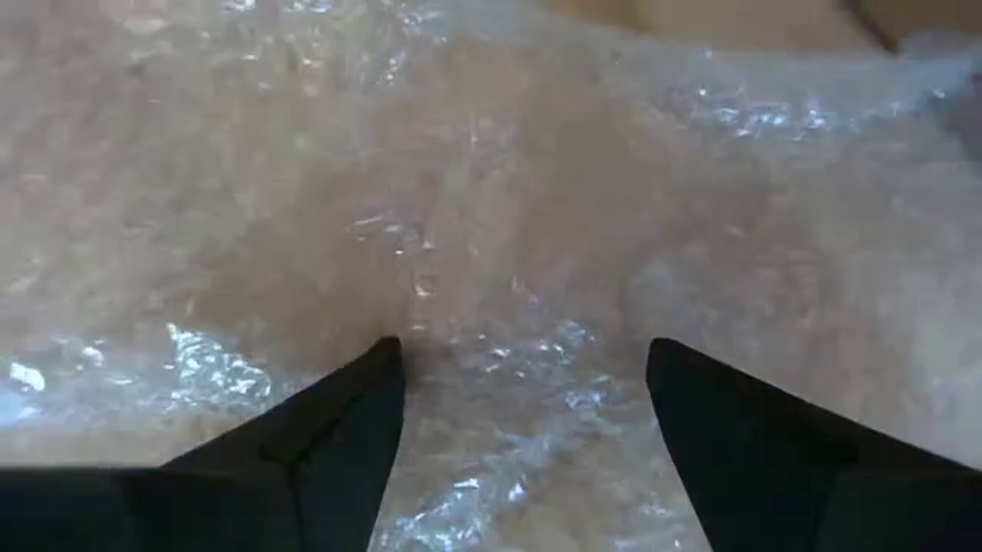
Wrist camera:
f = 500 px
Along the gripper frame's vertical axis, how far is the bubble wrap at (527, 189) from where the gripper points? [m] Roughly is fine.
Should be 0.03 meters up.

How much does the wrist need to advance for the fingertips to be even with the bubble wrap? [m] Roughly is fine.
Something like 0.02 meters.

